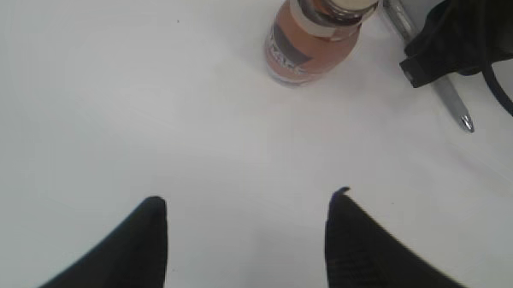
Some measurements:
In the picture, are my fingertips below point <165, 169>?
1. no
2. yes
2.
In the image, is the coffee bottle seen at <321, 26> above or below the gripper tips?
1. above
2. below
1.
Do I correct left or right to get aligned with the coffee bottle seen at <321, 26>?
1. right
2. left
1.
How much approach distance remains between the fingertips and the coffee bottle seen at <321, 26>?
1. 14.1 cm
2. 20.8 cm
1.
